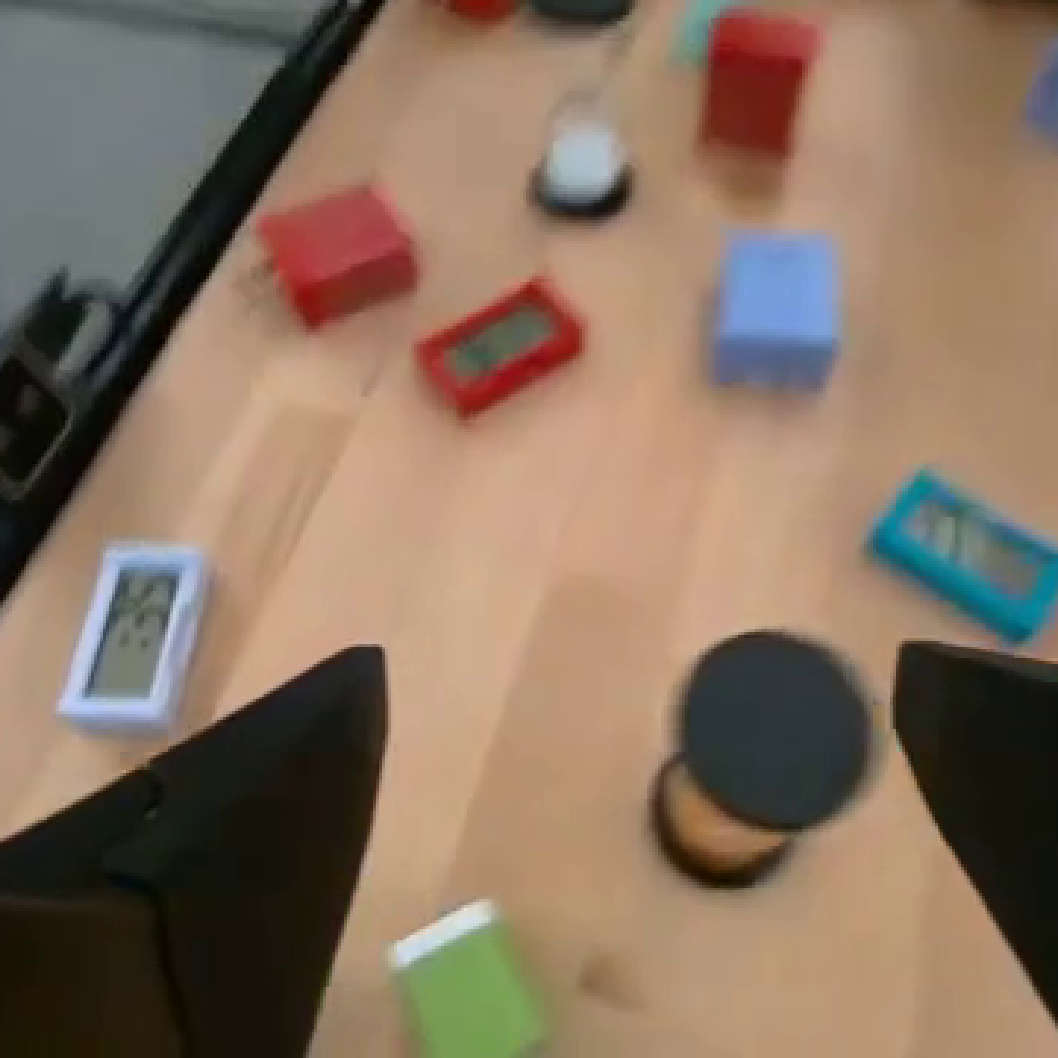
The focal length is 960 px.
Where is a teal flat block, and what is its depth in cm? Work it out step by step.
Pixel: (971, 551)
Opposite edges: (892, 506), (1054, 607)
Size in the image = sqrt((1054 - 892)**2 + (607 - 506)**2) = 191 px
True size ~ 6.3 cm
Distance from the camera = focal length * true size / size in the image = 960 * 6.3 / 191 = 31.7 cm
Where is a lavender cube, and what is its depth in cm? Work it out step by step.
Pixel: (774, 304)
Opposite edges: (772, 388), (777, 235)
Size in the image = sqrt((777 - 772)**2 + (388 - 235)**2) = 153 px
True size ~ 6.2 cm
Distance from the camera = focal length * true size / size in the image = 960 * 6.2 / 153 = 38.9 cm
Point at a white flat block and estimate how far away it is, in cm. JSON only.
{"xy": [133, 630], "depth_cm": 32.5}
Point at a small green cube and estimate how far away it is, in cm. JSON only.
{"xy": [465, 971], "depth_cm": 25.5}
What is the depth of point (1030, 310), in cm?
40.2
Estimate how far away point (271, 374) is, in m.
0.394
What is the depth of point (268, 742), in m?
0.079
